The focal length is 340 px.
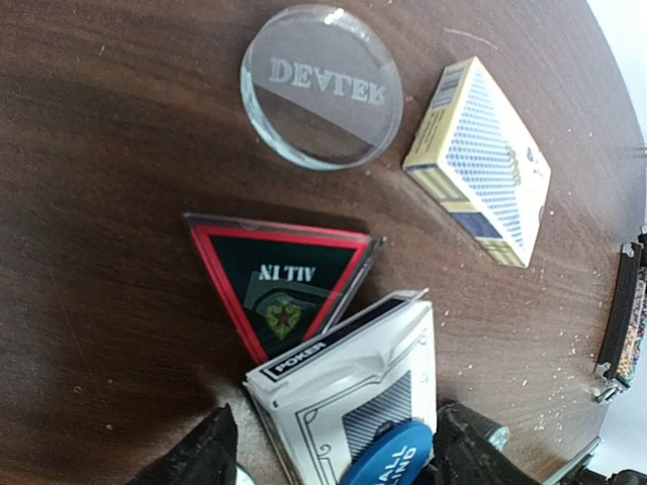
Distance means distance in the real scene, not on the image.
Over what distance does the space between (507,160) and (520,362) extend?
149 mm

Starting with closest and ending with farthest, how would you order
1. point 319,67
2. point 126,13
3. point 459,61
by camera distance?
point 126,13
point 319,67
point 459,61

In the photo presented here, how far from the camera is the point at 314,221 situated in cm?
11.6

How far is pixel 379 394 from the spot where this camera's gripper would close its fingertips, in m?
0.017

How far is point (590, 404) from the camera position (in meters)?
0.389

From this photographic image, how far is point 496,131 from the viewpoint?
5.45 inches

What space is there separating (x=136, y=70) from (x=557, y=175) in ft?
0.903

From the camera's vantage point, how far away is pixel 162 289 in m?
0.091

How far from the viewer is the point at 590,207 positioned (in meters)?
0.279

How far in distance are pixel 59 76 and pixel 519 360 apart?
28.6 cm

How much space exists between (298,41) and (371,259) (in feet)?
0.270

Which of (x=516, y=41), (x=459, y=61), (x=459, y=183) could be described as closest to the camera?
(x=459, y=183)

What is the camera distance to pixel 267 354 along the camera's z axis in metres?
0.107

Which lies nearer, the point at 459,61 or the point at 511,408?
the point at 459,61

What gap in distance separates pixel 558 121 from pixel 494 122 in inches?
5.87

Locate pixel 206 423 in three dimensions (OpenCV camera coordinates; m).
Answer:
(-0.034, 0.046, 0.079)

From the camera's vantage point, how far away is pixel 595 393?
399 mm

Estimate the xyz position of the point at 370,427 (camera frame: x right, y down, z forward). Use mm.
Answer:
(12, 56, 99)

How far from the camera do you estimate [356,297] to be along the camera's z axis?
0.421 ft

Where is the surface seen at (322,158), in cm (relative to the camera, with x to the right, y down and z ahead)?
(-0.3, -3.2, 11.2)

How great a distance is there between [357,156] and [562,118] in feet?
0.763

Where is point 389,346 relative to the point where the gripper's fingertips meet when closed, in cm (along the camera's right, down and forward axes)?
(1.6, -2.5, 0.5)

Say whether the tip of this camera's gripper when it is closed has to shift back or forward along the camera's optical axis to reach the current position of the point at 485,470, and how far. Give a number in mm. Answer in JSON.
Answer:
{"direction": "back", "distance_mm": 34}

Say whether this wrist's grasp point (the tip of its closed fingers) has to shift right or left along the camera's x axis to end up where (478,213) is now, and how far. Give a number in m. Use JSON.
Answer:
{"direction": "right", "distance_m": 0.062}

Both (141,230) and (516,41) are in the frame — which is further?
(516,41)

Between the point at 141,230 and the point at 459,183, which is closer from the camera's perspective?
the point at 141,230

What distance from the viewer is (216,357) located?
101 millimetres
